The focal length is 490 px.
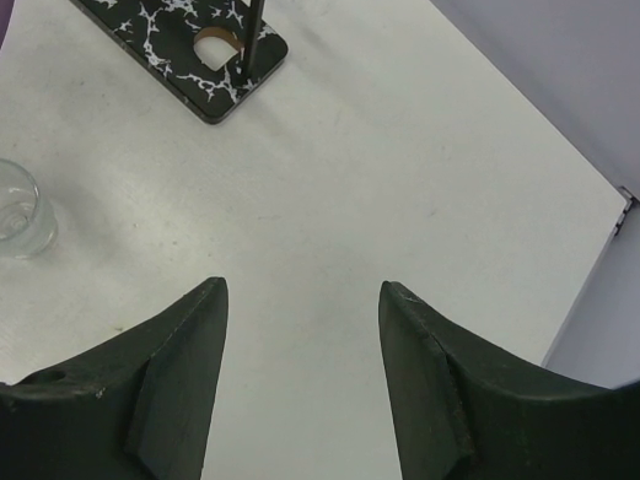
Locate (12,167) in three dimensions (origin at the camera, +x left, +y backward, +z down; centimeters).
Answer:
(23.5, -36.2, -5.5)

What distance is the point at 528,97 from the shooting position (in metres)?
0.709

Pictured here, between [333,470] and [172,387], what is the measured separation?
476 millimetres

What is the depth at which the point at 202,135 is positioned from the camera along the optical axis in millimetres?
533

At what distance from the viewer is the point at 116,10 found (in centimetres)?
50.9

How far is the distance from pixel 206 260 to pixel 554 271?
1.505 feet

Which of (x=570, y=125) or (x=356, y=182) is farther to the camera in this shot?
(x=570, y=125)

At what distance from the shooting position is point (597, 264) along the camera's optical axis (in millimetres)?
696

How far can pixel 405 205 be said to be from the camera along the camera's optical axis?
23.62 inches

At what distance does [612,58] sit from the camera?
59.4 centimetres

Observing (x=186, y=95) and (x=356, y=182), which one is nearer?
(x=186, y=95)

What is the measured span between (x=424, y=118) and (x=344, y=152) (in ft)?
0.422

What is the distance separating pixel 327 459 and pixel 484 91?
519mm

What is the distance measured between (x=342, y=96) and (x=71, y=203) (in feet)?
1.094

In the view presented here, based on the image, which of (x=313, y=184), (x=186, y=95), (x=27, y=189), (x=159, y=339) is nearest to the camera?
(x=159, y=339)

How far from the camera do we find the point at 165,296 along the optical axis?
49.0cm

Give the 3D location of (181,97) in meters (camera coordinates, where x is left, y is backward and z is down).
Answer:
(0.153, -0.525, -0.157)

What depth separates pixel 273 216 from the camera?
0.542 m

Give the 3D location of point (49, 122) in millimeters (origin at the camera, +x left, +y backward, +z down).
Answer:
(277, -484, -121)

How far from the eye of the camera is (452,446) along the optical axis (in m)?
0.076

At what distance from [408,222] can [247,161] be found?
0.684ft

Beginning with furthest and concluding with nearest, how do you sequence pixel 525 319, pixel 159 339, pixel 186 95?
pixel 525 319 > pixel 186 95 > pixel 159 339

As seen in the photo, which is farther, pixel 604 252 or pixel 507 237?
pixel 604 252
